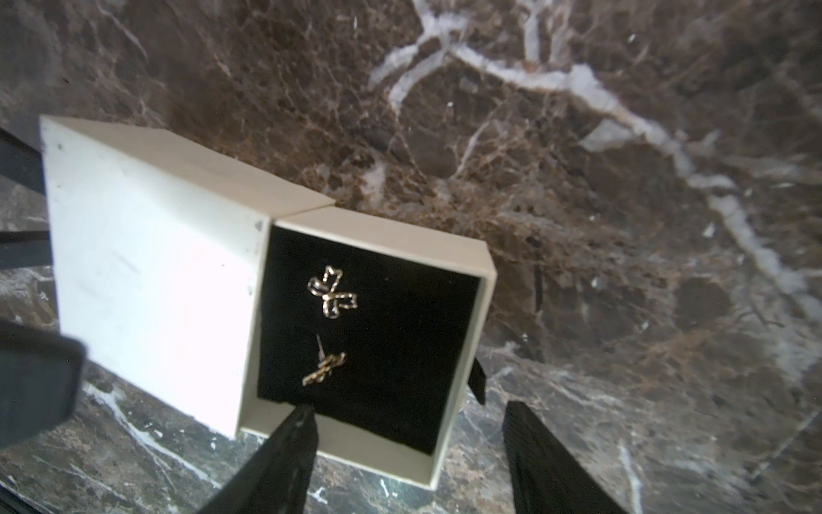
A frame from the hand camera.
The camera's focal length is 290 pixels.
Q: In this wrist-cam shot, should you move up or down to point straight at the box at (192,243)?
A: Up
Q: For alignment with the box at (192,243), would you move the gripper left or right?
A: Left
Q: From the camera, how far is the box at (192,243)? Roughly is fine.
A: Approximately 0.08m
